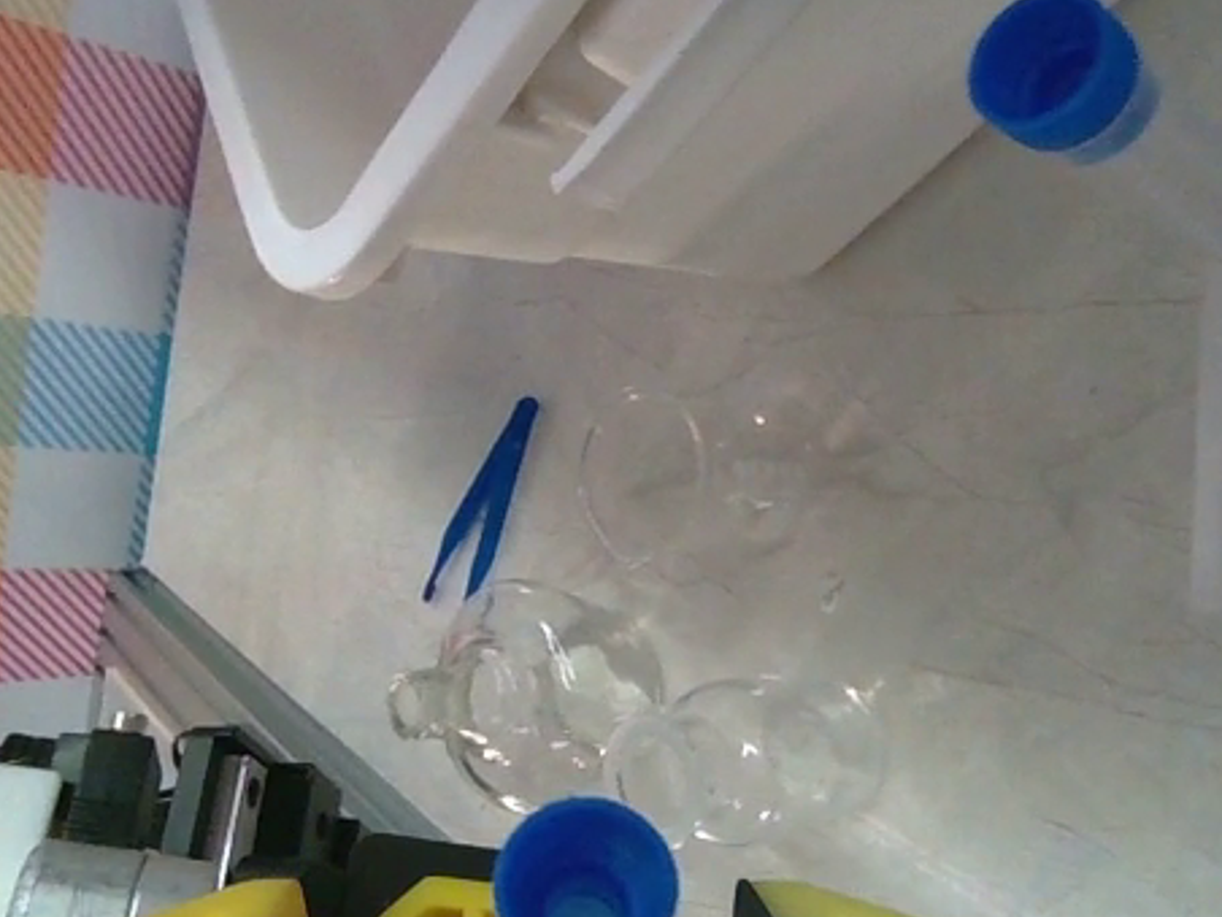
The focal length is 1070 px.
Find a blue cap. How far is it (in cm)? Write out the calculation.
Pixel: (585, 875)
Edge pixels: (496, 898), (677, 898)
Span in the image = 677 − 496 = 181 px
True span ≈ 1.5 cm
Depth = focal length × true span / span in the image = 1070 × 1.5 / 181 = 8.9 cm
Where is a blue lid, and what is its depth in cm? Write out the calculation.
Pixel: (1053, 77)
Edge pixels: (998, 14), (1109, 125)
Span in the image = √((1109 − 998)² + (125 − 14)²) = 157 px
True span ≈ 1.8 cm
Depth = focal length × true span / span in the image = 1070 × 1.8 / 157 = 12.3 cm
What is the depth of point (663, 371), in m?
0.373
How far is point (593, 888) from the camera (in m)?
0.088
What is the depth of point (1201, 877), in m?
0.245
